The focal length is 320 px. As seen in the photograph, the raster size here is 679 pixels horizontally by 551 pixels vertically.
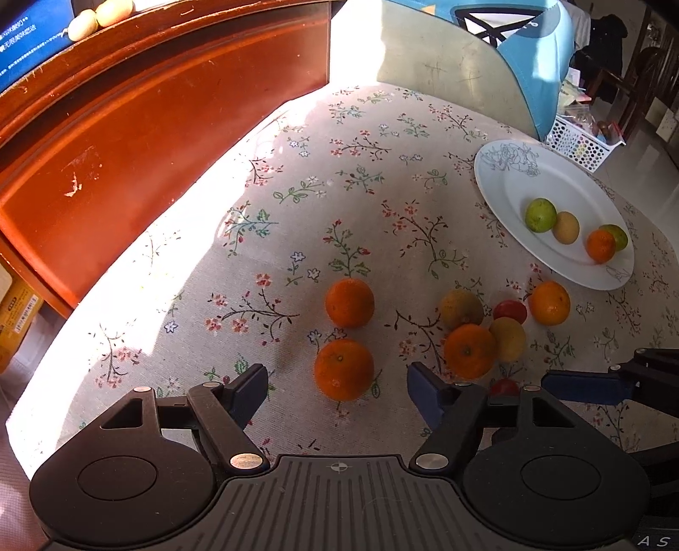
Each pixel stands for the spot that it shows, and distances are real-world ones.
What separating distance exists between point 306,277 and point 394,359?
80 millimetres

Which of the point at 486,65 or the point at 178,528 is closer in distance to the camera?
the point at 178,528

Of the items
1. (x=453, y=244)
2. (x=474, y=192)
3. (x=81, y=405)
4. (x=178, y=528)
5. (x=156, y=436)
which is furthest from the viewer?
(x=474, y=192)

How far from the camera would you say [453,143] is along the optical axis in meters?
0.311

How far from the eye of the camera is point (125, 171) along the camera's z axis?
19.6cm

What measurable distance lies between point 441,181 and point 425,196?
3.3 centimetres

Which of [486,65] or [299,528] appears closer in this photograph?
[299,528]

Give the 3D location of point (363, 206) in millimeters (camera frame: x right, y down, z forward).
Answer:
(19, -71, 254)

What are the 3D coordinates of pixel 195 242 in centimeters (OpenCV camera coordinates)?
(-11.4, -4.0, 22.9)

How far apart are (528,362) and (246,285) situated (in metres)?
0.200

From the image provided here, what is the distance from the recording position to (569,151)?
0.934 meters

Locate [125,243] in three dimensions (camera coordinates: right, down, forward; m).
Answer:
(-0.187, -0.044, 0.228)

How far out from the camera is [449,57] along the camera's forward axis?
0.308 meters

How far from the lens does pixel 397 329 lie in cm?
19.8

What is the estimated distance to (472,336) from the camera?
0.168 m

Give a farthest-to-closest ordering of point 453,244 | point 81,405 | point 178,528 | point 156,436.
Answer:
point 453,244 → point 81,405 → point 156,436 → point 178,528

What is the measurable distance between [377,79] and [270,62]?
6.98 inches

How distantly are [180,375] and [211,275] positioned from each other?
7.5cm

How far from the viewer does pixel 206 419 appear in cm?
7.7

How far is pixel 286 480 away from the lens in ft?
0.181

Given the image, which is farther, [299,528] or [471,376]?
[471,376]

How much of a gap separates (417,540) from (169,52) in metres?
0.301

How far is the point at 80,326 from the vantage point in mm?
184
